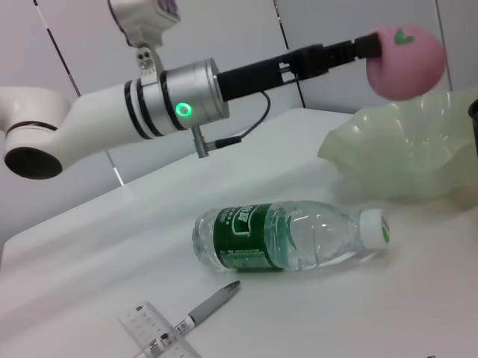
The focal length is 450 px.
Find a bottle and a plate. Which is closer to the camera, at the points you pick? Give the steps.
Bottle: at (287, 236), depth ≈ 38.4 cm
Plate: at (403, 160), depth ≈ 53.1 cm
Compare the depths: 38.4 < 53.1
Answer: bottle
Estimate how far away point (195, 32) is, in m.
0.825
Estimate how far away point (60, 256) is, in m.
0.612
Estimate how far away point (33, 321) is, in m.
0.476
